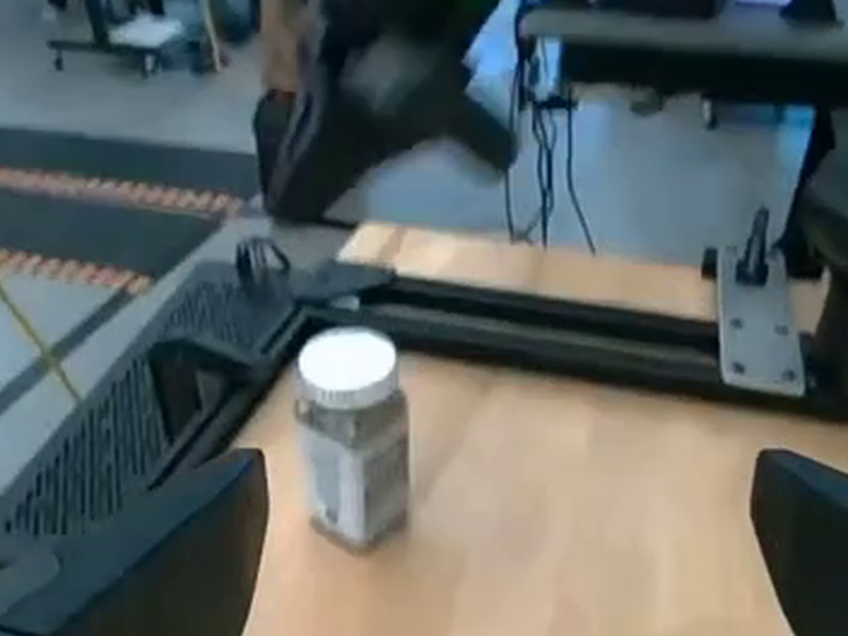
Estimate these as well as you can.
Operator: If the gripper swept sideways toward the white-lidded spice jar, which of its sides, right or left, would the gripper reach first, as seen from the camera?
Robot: right
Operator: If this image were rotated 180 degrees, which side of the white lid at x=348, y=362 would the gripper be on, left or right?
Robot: left
